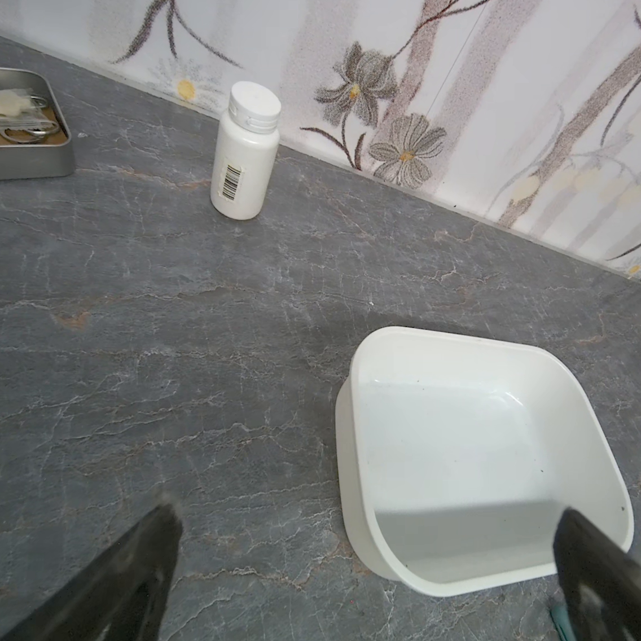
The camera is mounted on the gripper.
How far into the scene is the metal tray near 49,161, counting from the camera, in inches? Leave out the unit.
11.6
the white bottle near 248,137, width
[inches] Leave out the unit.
1.9
